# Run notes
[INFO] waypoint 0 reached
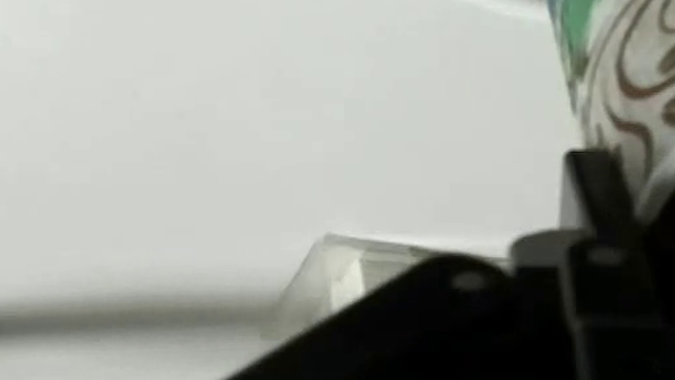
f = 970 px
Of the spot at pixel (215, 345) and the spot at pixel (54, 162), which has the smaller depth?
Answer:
the spot at pixel (54, 162)
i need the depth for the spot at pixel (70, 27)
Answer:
37.1 cm
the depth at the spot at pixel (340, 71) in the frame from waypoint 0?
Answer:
40.0 cm
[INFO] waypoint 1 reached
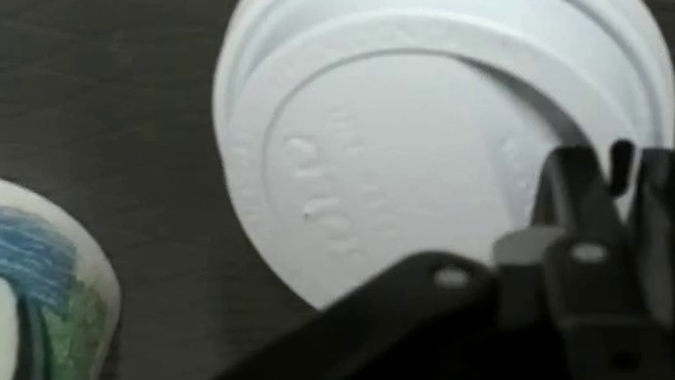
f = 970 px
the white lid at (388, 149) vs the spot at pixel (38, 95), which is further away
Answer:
the spot at pixel (38, 95)
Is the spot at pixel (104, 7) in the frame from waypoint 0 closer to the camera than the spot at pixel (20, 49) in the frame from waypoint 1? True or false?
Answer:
false
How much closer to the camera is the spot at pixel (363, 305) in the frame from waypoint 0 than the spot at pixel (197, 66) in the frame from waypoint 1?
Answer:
8.0 cm
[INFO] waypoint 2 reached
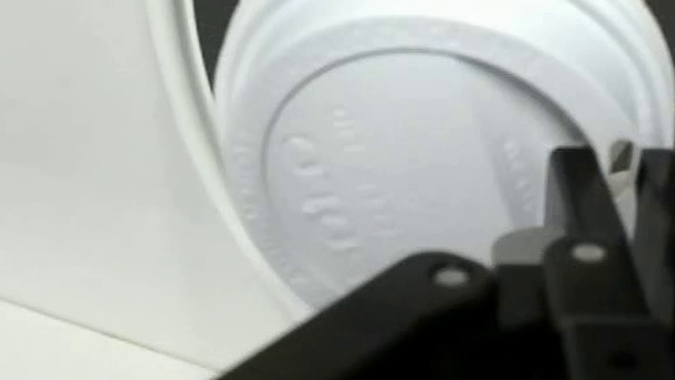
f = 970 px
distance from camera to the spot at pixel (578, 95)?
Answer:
15.6 cm
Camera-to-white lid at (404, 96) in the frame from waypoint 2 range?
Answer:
16.3 cm
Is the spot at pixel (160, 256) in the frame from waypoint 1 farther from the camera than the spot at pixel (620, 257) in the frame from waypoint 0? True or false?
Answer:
true
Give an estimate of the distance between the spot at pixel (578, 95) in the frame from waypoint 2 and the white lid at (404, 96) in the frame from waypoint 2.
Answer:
2.9 cm
